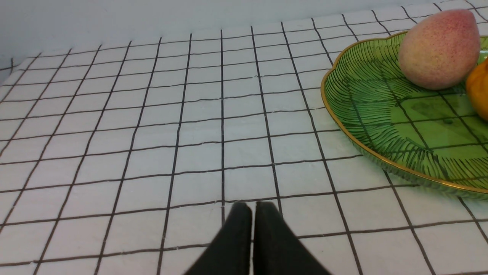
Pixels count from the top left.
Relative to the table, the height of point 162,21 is 0.022 meters.
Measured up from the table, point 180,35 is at 0.000 meters.
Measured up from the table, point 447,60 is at 0.046 meters.
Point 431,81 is 0.019 meters above the table.
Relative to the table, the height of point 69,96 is 0.000 meters.
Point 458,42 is 0.060 meters above the table.
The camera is 0.235 meters above the table.
